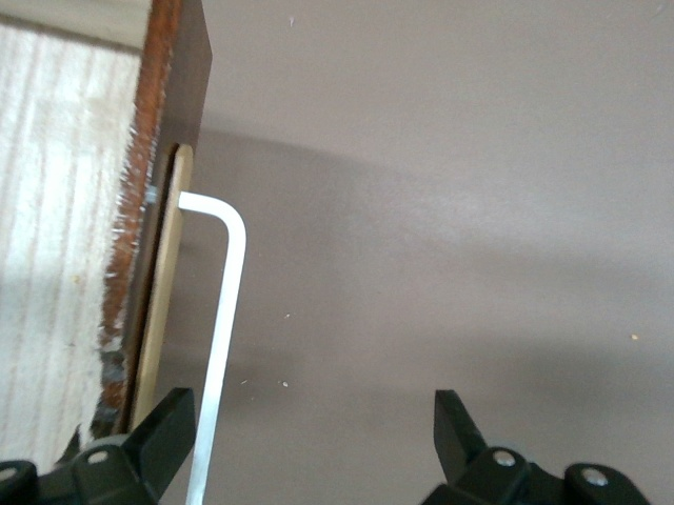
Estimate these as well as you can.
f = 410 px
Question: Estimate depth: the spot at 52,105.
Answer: 19.2 centimetres

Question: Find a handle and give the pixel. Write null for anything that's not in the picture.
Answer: 226,316

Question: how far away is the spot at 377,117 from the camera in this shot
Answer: 33.6 centimetres

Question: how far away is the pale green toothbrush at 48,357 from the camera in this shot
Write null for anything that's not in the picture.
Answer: null

